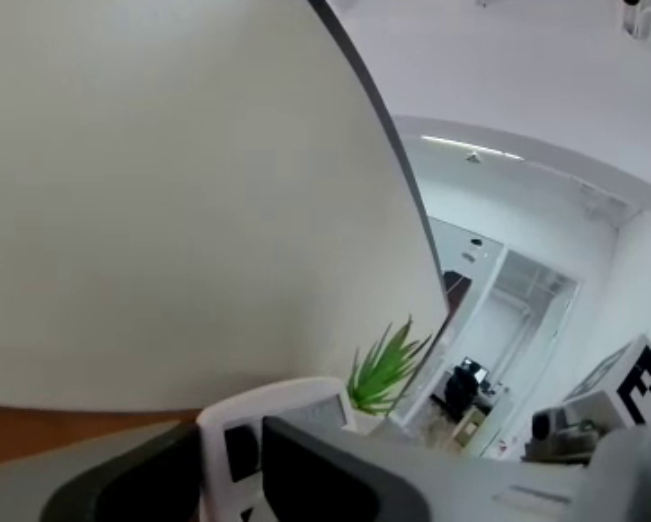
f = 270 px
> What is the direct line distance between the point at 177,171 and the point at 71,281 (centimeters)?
6.5 centimeters
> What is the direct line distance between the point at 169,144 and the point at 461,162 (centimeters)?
375.8 centimeters
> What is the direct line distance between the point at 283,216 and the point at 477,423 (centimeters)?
447.0 centimeters
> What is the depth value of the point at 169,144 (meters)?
0.095 meters
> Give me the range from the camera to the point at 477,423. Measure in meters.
3.367 meters
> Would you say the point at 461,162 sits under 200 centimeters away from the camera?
no
